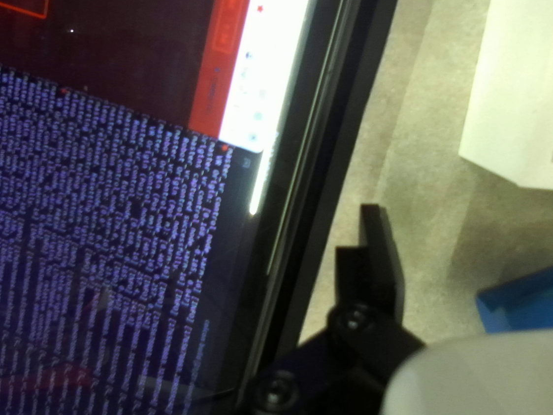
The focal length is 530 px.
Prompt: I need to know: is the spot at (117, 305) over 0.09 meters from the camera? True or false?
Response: True.

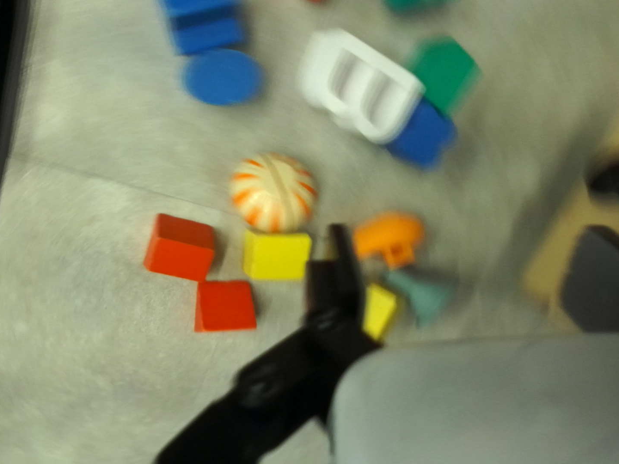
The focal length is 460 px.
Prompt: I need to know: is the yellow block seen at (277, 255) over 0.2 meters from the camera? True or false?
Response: True.

